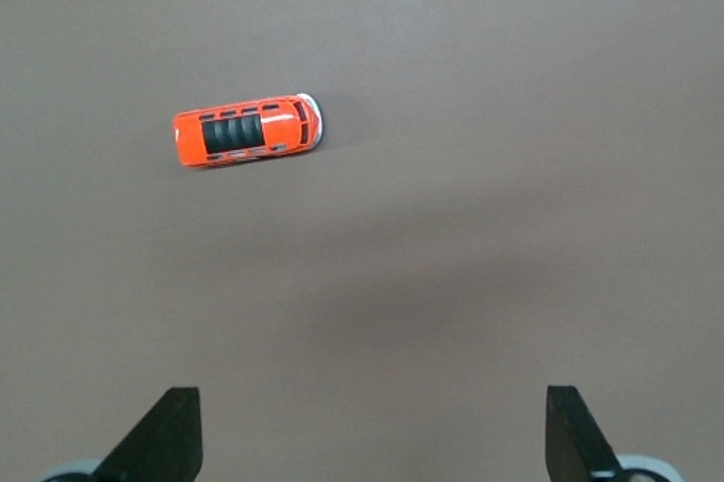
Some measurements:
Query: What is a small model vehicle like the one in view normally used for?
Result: Playing or display
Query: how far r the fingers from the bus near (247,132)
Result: ~36.9 cm
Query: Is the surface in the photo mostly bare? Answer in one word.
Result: Yes
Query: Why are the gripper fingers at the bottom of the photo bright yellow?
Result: The gripper fingers are not bright yellow; they are black.
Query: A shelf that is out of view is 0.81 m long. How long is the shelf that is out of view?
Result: 0.81 m
